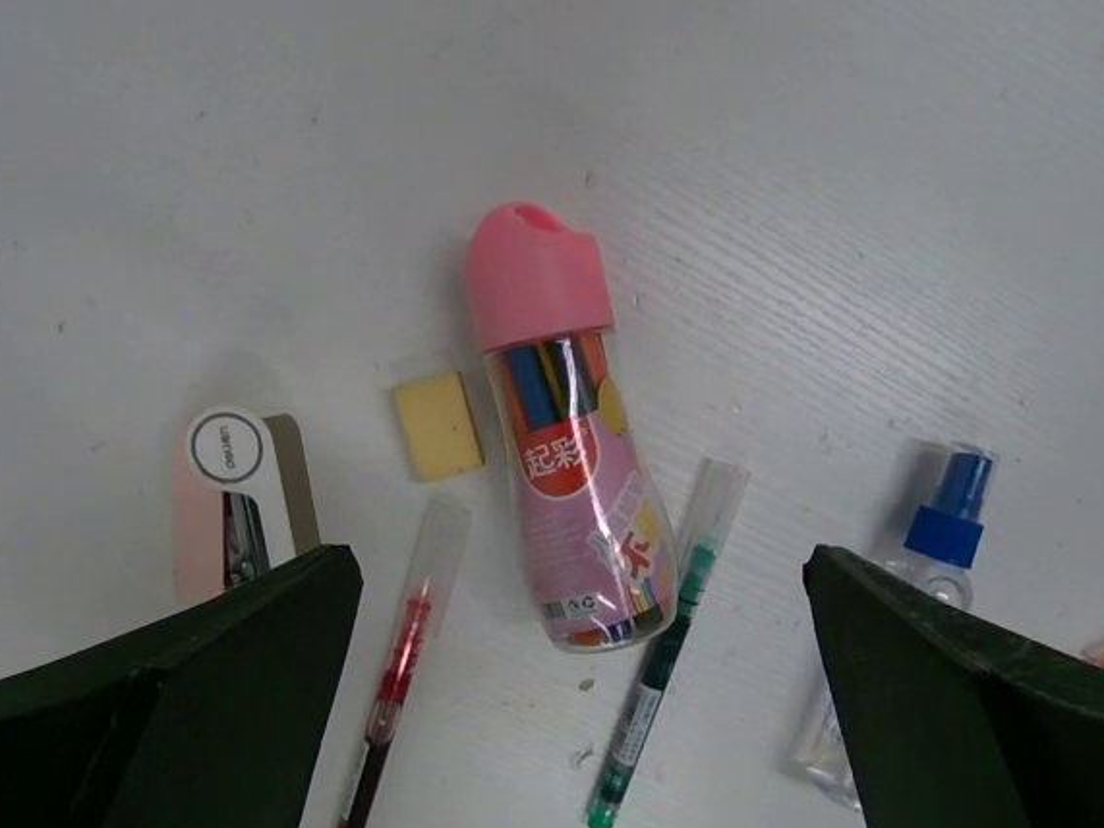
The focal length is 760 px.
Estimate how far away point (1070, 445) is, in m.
0.275
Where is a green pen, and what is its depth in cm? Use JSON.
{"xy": [724, 482], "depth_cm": 26.4}
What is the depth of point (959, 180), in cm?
25.8
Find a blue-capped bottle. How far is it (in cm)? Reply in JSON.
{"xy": [934, 560], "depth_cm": 25.3}
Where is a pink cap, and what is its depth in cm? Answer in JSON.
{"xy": [538, 289], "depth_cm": 21.1}
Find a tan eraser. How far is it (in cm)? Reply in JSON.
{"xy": [435, 416], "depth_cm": 24.0}
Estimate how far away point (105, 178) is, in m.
0.231
